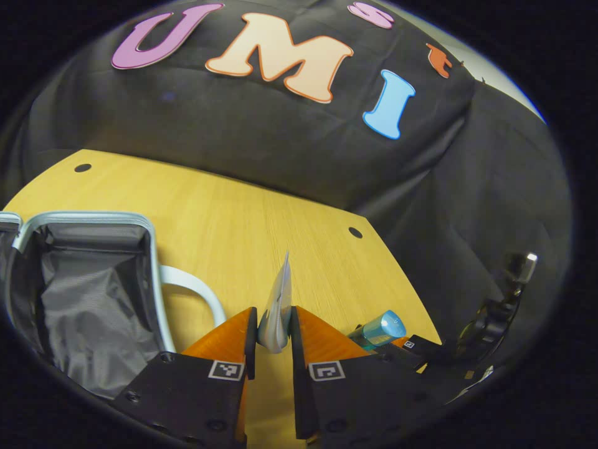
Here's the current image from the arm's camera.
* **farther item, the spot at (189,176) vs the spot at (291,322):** spot at (189,176)
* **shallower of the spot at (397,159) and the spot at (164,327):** spot at (164,327)
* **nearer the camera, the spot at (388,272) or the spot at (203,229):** spot at (203,229)
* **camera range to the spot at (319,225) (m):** 0.563
